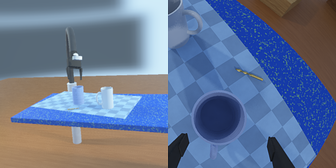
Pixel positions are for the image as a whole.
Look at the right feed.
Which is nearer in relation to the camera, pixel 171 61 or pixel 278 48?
pixel 171 61

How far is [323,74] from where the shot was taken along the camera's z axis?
122.3 cm

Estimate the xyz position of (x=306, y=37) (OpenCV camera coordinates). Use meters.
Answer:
(0.600, -0.495, 1.254)

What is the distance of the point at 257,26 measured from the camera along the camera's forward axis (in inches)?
13.26

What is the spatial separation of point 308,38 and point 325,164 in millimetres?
1354

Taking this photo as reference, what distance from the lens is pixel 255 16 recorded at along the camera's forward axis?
34.5 cm

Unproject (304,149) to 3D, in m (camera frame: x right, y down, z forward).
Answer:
(0.150, 0.176, 0.306)

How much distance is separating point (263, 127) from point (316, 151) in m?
0.20

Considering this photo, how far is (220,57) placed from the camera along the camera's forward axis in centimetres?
28.4

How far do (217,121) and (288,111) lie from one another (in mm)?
174

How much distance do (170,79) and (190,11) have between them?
0.491 feet

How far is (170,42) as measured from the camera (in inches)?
8.79

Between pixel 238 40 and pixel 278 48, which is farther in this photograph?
pixel 278 48

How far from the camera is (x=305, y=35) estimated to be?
4.117 feet

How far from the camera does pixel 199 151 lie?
228 millimetres

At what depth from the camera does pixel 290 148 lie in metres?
0.29
